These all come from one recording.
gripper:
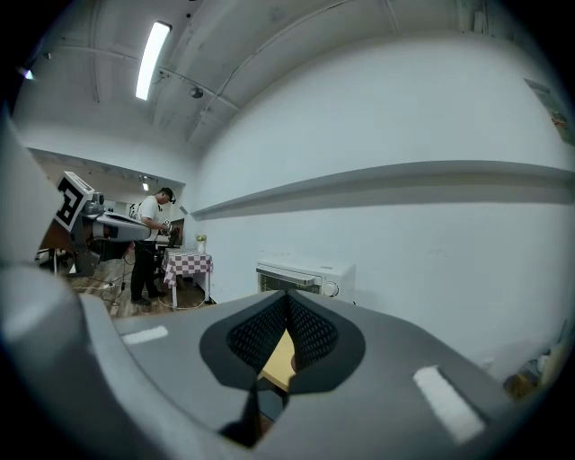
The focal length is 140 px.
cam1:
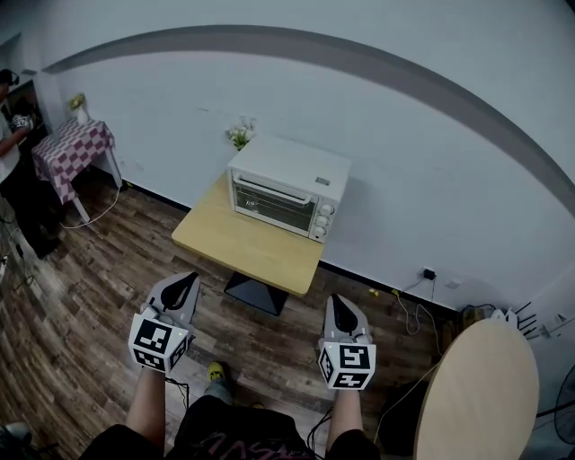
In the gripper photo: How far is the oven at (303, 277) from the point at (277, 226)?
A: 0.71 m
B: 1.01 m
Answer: A: 0.71 m
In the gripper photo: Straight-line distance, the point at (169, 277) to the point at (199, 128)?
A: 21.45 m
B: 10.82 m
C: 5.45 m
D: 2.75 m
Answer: D: 2.75 m
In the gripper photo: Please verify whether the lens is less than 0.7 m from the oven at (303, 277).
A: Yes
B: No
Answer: A: Yes
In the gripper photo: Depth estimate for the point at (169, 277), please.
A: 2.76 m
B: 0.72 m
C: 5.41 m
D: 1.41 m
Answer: D: 1.41 m
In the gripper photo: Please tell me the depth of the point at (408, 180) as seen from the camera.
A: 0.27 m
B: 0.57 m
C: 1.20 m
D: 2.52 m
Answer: B: 0.57 m
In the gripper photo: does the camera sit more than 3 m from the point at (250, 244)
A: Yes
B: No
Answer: B: No
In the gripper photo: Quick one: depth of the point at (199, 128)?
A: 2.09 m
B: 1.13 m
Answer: A: 2.09 m
